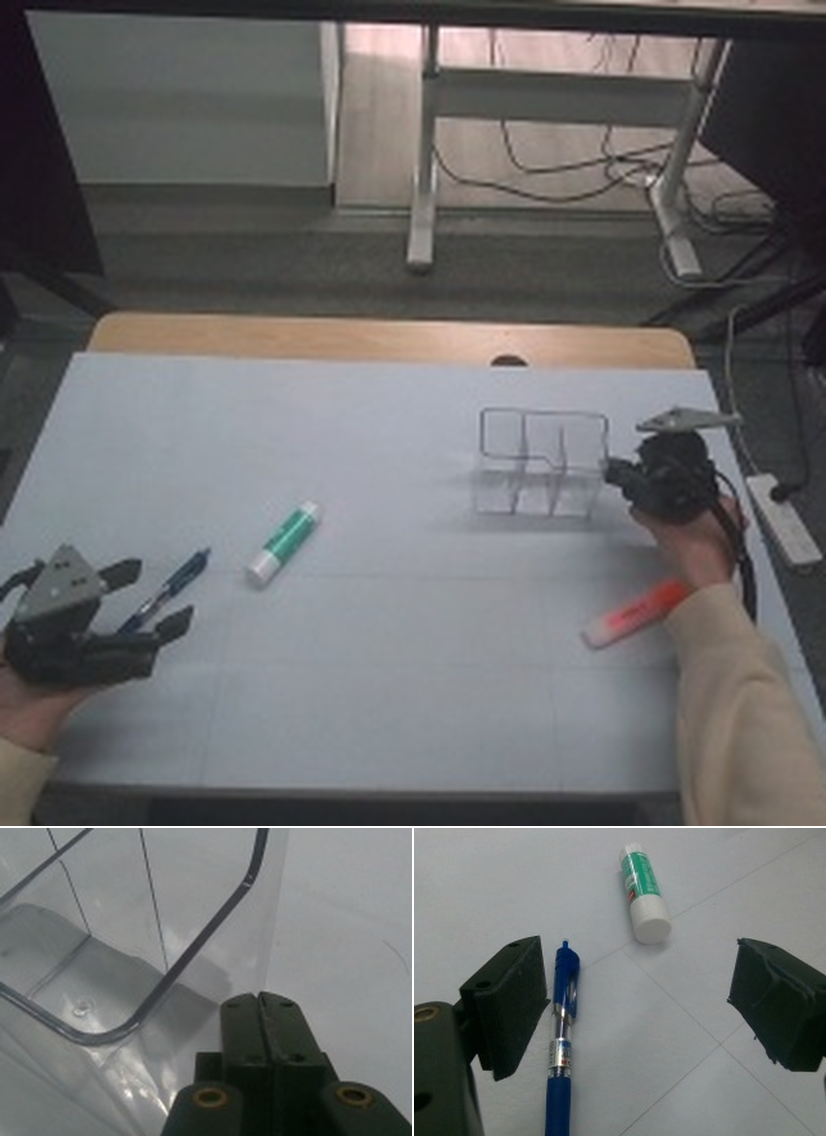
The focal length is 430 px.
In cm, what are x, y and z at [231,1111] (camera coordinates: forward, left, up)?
(6.7, -0.4, -2.1)

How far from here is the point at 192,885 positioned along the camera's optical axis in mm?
202

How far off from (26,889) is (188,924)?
0.080 m

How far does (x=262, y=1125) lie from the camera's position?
0.254 feet

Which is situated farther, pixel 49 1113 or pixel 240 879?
pixel 240 879

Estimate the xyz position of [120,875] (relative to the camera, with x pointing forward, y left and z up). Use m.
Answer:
(0.207, 0.041, 0.051)

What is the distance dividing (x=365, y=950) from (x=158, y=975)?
3.42 inches

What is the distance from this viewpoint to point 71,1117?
142 mm

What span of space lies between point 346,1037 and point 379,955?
42 millimetres

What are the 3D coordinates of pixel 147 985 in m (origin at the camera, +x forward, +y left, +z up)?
(0.172, 0.023, -0.001)

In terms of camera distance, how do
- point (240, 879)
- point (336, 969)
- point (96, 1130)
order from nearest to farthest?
1. point (96, 1130)
2. point (336, 969)
3. point (240, 879)

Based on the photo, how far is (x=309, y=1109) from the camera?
0.075m

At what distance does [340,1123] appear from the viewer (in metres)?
0.063

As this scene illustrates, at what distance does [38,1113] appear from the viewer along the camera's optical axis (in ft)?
0.472

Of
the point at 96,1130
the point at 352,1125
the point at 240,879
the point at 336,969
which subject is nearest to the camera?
the point at 352,1125

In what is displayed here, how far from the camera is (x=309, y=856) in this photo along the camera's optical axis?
0.690 ft

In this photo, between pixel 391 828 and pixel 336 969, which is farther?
pixel 391 828

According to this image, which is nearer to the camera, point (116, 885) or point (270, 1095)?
point (270, 1095)

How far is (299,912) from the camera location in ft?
0.623

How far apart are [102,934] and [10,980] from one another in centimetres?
4.2

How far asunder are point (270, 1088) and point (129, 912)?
0.442ft

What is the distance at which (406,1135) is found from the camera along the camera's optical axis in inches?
2.36

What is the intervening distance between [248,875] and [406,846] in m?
0.082
